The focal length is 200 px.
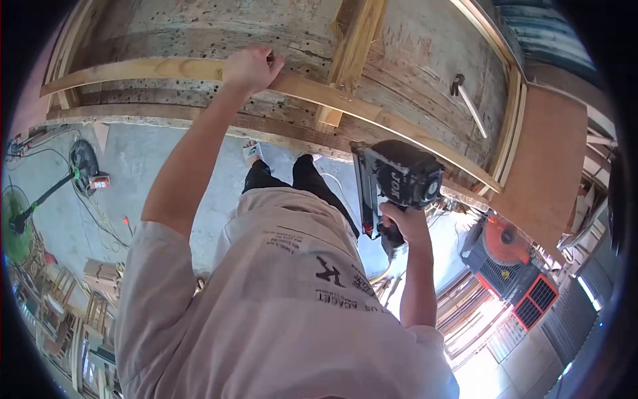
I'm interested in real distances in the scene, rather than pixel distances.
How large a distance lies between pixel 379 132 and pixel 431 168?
0.330 metres

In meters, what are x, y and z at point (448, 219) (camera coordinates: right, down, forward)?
(1.558, 0.171, 1.976)

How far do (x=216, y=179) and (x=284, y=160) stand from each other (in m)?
0.457

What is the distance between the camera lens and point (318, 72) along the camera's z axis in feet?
1.394

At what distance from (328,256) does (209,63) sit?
392mm

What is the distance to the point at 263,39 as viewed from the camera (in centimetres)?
34.8

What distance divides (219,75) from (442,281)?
3.855 m

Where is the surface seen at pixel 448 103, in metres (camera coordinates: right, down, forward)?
(0.473, -0.358, 0.536)

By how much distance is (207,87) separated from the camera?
14.41 inches

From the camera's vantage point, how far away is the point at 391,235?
1.268ft

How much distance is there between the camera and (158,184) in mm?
207

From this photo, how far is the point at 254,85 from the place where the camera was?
0.288 m

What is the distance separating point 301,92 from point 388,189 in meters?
0.245

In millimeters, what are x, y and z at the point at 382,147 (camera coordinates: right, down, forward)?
(113, -95, 312)

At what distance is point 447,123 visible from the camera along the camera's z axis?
573 millimetres

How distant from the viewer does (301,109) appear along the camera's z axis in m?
0.458

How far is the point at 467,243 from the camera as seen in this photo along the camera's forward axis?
2.378 meters
